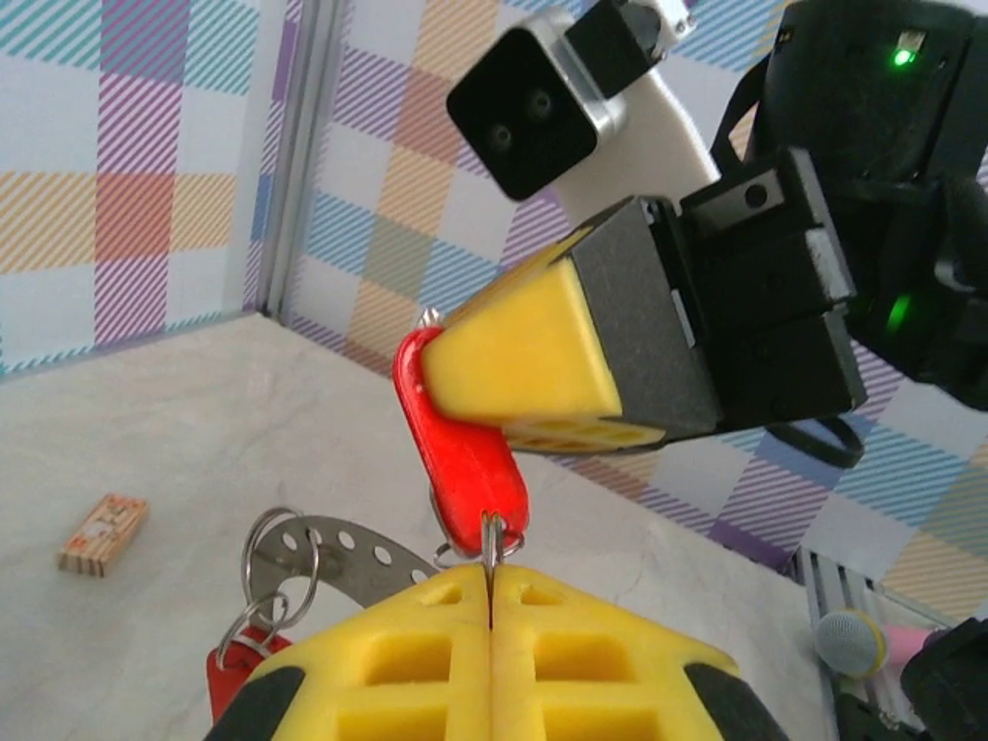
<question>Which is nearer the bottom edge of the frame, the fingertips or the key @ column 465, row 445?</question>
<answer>The fingertips are closer to the bottom edge than the key @ column 465, row 445.</answer>
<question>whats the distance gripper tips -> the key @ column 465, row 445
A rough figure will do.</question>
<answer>About 4cm from the key @ column 465, row 445.</answer>
